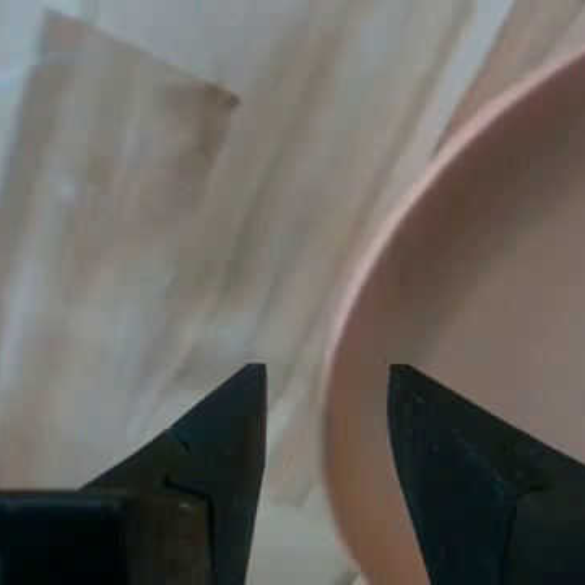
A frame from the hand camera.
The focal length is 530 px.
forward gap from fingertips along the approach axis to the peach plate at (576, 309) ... 1.3 inches
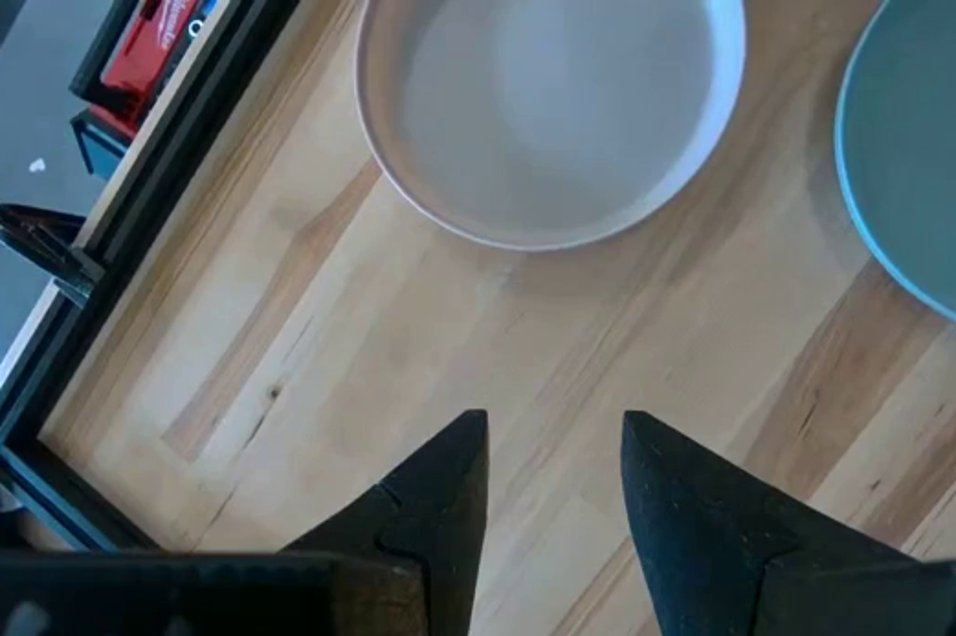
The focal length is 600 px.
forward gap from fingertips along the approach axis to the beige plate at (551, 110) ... 8.8 inches
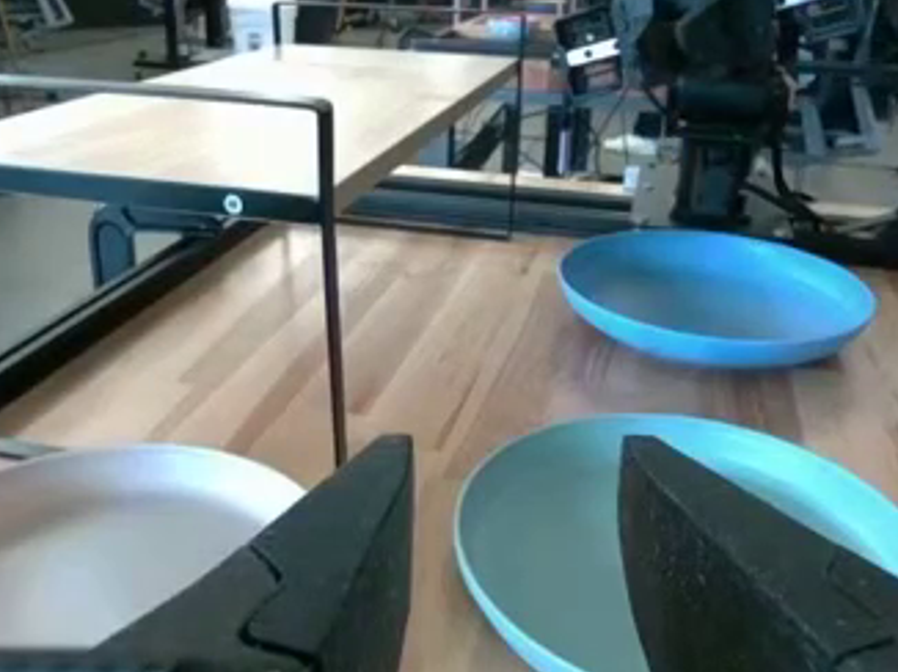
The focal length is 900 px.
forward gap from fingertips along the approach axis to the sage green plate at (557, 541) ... 8.7 inches
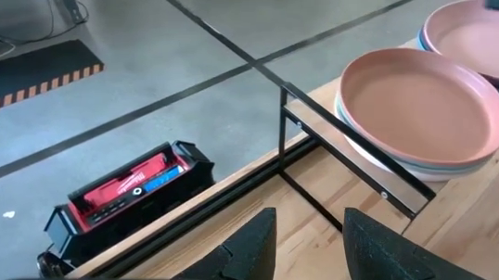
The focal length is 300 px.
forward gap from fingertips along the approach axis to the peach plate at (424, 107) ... 10.5 inches
